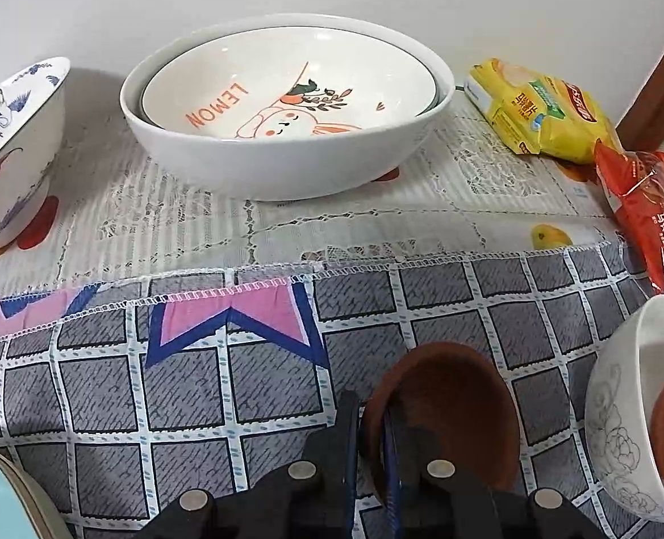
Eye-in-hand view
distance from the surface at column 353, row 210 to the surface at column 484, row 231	78 mm
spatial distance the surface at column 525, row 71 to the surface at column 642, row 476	317 mm
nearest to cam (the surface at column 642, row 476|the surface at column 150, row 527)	the surface at column 150, row 527
